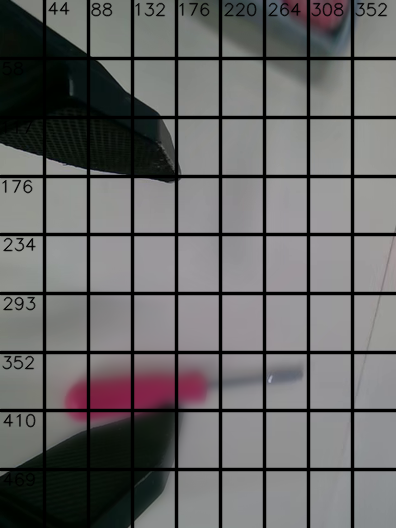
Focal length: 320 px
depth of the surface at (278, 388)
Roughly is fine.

~253 mm

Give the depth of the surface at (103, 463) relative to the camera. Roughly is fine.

~71 mm

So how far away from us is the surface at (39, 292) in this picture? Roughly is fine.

~173 mm

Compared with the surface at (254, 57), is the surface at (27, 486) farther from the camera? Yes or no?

No

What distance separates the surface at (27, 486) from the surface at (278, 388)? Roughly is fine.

~220 mm

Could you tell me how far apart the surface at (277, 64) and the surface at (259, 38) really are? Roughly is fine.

~19 mm

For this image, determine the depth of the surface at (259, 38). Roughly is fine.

~200 mm

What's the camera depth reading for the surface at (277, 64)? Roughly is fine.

~208 mm

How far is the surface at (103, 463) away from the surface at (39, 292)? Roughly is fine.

~124 mm

